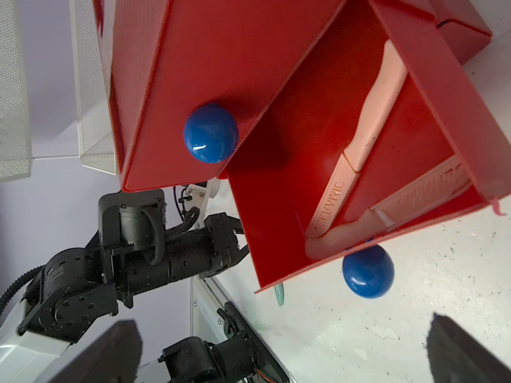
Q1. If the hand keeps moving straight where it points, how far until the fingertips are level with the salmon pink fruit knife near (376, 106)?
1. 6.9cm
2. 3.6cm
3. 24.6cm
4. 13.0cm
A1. 4.

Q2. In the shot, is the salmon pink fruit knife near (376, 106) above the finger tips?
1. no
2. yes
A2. 2.

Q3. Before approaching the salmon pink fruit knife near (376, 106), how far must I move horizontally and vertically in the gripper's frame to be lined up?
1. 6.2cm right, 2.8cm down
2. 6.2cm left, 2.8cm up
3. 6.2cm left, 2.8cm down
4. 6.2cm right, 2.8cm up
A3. 4.

